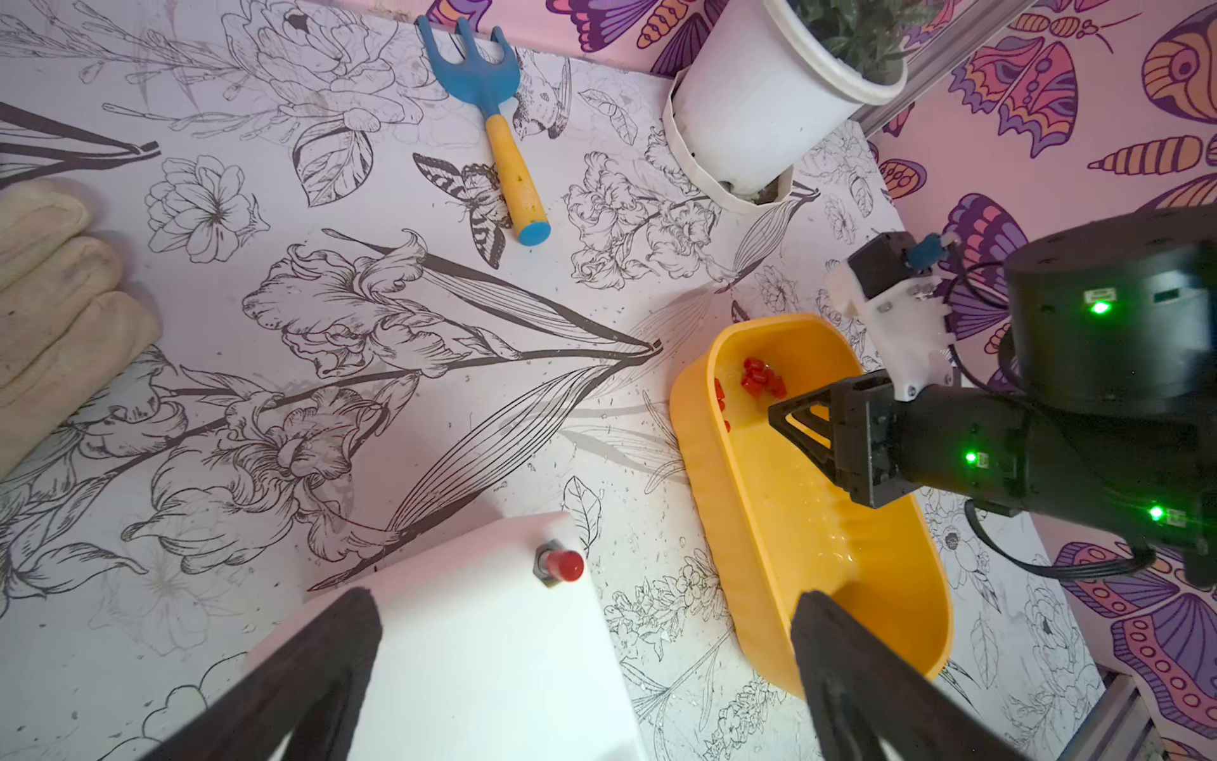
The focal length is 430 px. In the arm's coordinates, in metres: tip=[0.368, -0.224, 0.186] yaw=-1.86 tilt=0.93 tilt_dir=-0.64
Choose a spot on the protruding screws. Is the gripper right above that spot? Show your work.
Protruding screws: pixel (544, 566)
Spot straight below the gripper: (511, 593)
Offset right in the picture: about 0.012 m
Offset up in the picture: about 0.009 m
Picture right, in the arm's axes = (cos(yaw), sin(yaw)) = (cos(-1.86), sin(-1.86)) = (-0.285, -0.958)
Picture up, in the arm's axes = (-sin(yaw), cos(yaw)) = (0.958, -0.285)
Move = offset right * picture right + offset up * picture up = 0.012 * (-0.285, -0.958) + 0.009 * (0.958, -0.285) = (0.005, -0.014) m
New position = tip + move = (0.368, -0.224) + (0.005, -0.014) = (0.373, -0.238) m
Distance to move = sqrt(0.005^2 + (-0.014)^2) = 0.015 m
Lined up (within 0.02 m)? 0.015 < 0.02, so yes
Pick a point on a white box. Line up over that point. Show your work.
White box: pixel (461, 678)
Spot straight below the gripper: (511, 593)
Offset right in the picture: about -0.014 m
Offset up in the picture: about -0.022 m
Picture right, in the arm's axes = (cos(yaw), sin(yaw)) = (cos(-1.86), sin(-1.86)) = (-0.285, -0.958)
Picture up, in the arm's axes = (-sin(yaw), cos(yaw)) = (0.958, -0.285)
Move = offset right * picture right + offset up * picture up = -0.014 * (-0.285, -0.958) + (-0.022) * (0.958, -0.285) = (-0.017, 0.020) m
New position = tip + move = (0.368, -0.224) + (-0.017, 0.020) = (0.351, -0.204) m
Distance to move = sqrt((-0.017)^2 + 0.020^2) = 0.026 m
Lined up before the move (within 0.02 m)? 0.026 >= 0.02, so no
